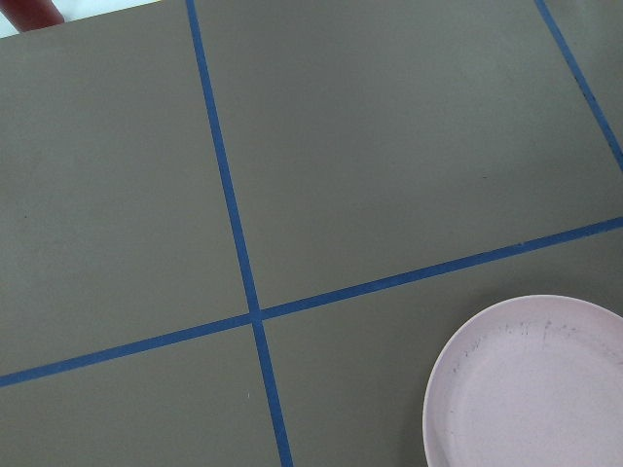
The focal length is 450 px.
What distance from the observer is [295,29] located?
526mm

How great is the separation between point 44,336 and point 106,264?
0.09 metres

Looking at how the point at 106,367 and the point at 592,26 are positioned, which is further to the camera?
the point at 592,26

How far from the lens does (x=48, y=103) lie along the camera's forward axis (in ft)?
1.67

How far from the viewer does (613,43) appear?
0.51 metres

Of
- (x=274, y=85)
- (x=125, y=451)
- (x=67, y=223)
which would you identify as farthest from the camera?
(x=274, y=85)

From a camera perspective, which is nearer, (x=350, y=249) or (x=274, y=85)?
(x=350, y=249)

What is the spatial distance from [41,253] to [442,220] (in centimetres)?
40.5

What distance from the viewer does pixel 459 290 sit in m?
0.43

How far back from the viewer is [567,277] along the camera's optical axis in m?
0.43

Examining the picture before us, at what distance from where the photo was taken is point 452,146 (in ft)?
1.56

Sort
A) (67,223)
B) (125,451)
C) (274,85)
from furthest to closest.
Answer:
1. (274,85)
2. (67,223)
3. (125,451)

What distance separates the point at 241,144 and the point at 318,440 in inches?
11.90

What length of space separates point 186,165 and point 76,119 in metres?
0.14

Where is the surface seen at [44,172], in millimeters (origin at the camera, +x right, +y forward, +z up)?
(-286, 483, 68)

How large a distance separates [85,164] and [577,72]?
1.788 feet

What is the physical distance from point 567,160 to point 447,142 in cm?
12.3

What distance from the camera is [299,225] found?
45.6 cm

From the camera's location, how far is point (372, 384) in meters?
0.41

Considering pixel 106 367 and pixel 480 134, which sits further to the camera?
pixel 480 134

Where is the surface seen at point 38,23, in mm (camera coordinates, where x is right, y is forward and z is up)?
(-349, 575, 272)

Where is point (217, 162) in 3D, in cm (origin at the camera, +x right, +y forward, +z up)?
(-10.0, 47.9, 7.8)

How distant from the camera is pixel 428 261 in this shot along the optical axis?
0.44 meters
